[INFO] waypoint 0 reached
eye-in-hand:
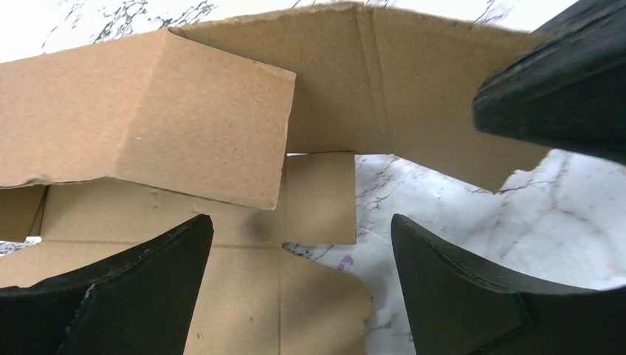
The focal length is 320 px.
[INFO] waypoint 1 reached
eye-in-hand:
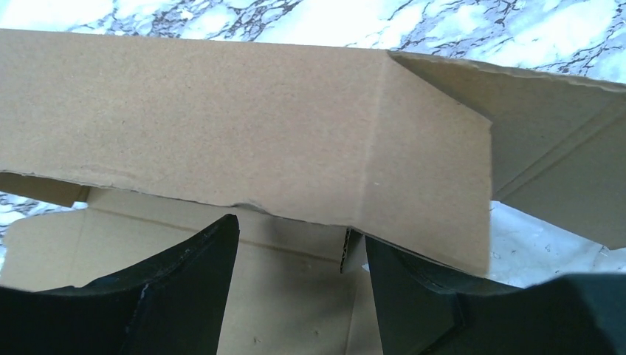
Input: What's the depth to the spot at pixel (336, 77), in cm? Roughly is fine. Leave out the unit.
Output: 8
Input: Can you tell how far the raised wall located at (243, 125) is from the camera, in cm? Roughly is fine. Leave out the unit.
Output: 8
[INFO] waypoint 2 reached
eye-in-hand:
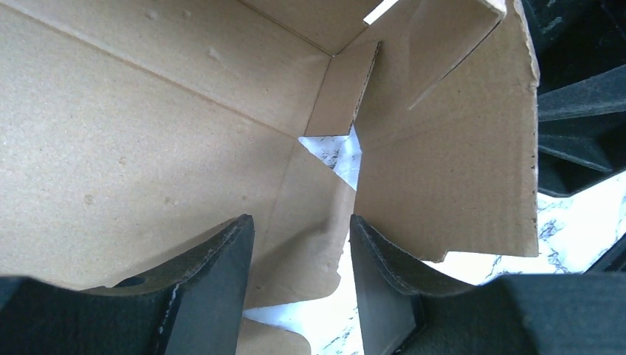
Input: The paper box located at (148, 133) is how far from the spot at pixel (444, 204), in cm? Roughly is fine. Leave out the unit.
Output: 12
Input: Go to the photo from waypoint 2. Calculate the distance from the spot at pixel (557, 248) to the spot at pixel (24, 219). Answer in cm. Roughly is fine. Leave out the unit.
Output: 36
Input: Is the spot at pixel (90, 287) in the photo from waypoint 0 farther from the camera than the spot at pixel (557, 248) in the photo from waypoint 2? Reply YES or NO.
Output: NO
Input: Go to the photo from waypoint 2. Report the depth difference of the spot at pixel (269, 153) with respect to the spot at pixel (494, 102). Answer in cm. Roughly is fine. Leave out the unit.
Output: 6
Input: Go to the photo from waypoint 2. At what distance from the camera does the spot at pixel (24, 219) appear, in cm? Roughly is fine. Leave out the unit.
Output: 12
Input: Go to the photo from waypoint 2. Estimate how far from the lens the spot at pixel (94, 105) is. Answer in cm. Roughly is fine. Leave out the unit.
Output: 12
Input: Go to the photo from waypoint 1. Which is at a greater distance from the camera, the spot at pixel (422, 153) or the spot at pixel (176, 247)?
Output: spot at pixel (176, 247)
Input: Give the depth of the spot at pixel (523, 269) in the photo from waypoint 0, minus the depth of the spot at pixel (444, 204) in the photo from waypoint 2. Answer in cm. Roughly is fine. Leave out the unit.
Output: 4
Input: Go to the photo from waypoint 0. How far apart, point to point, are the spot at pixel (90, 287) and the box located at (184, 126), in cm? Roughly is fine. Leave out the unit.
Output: 4
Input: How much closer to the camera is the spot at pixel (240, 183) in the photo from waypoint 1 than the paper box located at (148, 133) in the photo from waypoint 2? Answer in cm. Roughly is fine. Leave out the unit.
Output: 6
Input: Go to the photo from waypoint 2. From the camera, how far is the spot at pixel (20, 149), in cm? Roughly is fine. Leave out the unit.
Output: 12
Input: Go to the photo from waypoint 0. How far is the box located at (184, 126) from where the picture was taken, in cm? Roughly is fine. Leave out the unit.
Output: 8
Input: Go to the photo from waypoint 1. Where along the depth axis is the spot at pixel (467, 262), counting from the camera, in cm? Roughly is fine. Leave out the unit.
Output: 8
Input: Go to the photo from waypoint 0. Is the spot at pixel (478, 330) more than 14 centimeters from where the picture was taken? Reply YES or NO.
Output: NO
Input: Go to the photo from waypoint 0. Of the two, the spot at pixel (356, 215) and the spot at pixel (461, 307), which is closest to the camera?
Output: spot at pixel (461, 307)
